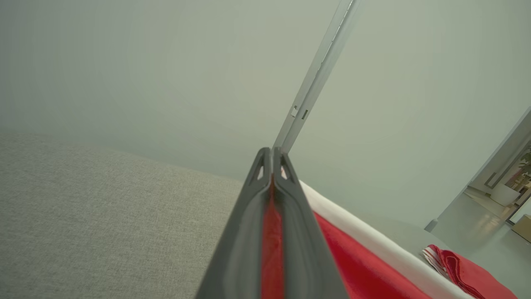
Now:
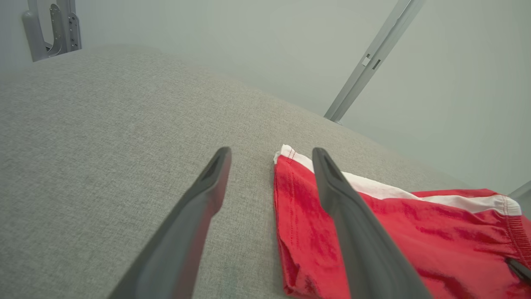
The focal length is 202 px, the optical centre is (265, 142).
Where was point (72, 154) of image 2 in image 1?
out of view
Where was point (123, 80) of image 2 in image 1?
out of view
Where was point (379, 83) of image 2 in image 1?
[311, 131]
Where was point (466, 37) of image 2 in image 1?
[378, 85]
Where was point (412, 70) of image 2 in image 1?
[337, 117]
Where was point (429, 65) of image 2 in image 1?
[352, 111]
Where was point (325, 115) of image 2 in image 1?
hidden
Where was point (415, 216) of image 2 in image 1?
out of view
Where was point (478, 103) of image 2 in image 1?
[399, 139]
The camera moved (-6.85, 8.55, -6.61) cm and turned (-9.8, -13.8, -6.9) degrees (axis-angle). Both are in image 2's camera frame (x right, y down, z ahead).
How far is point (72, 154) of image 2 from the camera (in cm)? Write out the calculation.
In image 1: out of view, so can't triangulate
Depth by eye ≈ 17.6 cm
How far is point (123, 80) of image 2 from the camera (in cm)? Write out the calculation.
In image 1: out of view, so can't triangulate
Depth by eye ≈ 28.1 cm
